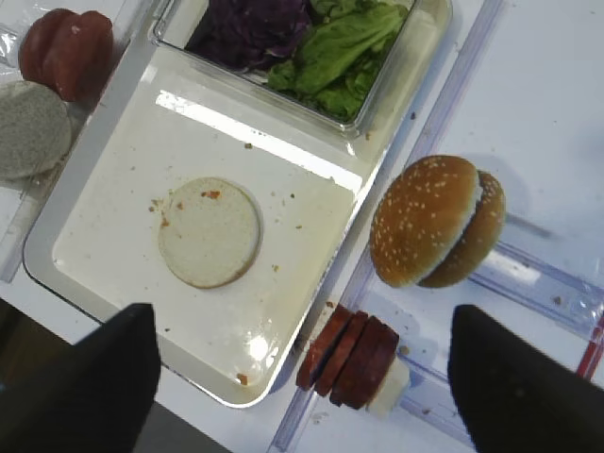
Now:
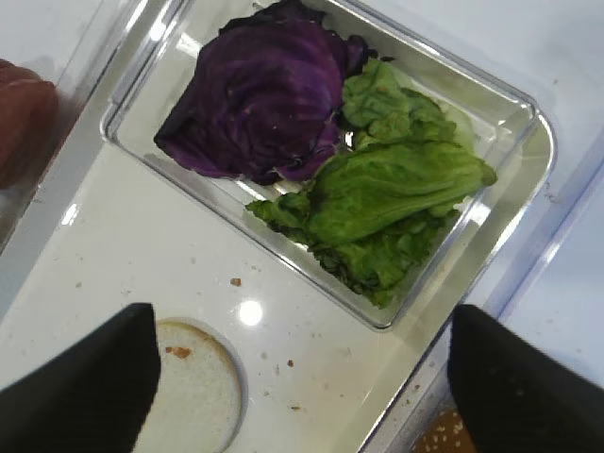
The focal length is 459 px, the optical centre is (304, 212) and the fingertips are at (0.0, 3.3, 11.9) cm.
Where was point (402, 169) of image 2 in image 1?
[351, 27]
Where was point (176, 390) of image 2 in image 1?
[210, 222]
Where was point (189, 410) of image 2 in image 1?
[221, 233]
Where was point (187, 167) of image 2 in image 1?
[210, 63]
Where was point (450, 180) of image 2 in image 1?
[381, 24]
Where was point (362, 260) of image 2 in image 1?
[334, 100]
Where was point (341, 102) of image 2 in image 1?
out of view
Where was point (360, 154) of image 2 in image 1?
[324, 25]
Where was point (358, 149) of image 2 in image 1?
[322, 25]
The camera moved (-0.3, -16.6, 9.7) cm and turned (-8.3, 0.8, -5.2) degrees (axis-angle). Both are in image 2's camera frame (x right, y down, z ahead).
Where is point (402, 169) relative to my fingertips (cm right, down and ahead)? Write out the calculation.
Same point in image 1: (351, 27)
Lens distortion: small
Without the rotation = (351, 27) rotated by (8.3, -0.8, 5.2) degrees = (369, -50)
Parallax in y = -50 - 169 = -219 px
Pixels from centre = -50 - 212 = -262 px
Depth = (focal length * move down - pixels from centre * move ahead) / parallax = (459 * (-16.6) - (-262) * 9.7) / (-219) = (-7619.4 - (-2541.4)) / (-219) = -5078 / (-219) = 23.2 cm
Right of the camera = (x - centre x) * depth / focal length = (402 - 304) * 23.2 / 459 = 5.0 cm
Down from the camera = (y - centre y) * depth / focal length = (169 - 212) * 23.2 / 459 = -2.2 cm
From the fingertips = (right, down, depth) - fingertips = (5.0, -2.2, 23.2) - (0.0, 3.3, 11.9) = (5.0, -5.5, 11.3) cm
Would closing now pinch that exact spot? no
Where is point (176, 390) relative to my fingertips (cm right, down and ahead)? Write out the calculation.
Same point in image 1: (210, 222)
Lens distortion: small
Without the rotation = (210, 222) rotated by (8.3, -0.8, 5.2) degrees = (205, 146)
Parallax in y = 146 - 390 = -244 px
Pixels from centre = 146 - 212 = -66 px
Depth = (focal length * move down - pixels from centre * move ahead) / parallax = (459 * (-16.6) - (-66) * 9.7) / (-244) = (-7619.4 - (-640.2)) / (-244) = -6979.2 / (-244) = 28.6 cm
Right of the camera = (x - centre x) * depth / focal length = (176 - 304) * 28.6 / 459 = -8.0 cm
Down from the camera = (y - centre y) * depth / focal length = (390 - 212) * 28.6 / 459 = 11.1 cm
From the fingertips = (right, down, depth) - fingertips = (-8.0, 11.1, 28.6) - (0.0, 3.3, 11.9) = (-8.0, 7.8, 16.7) cm
Would closing now pinch that exact spot? no
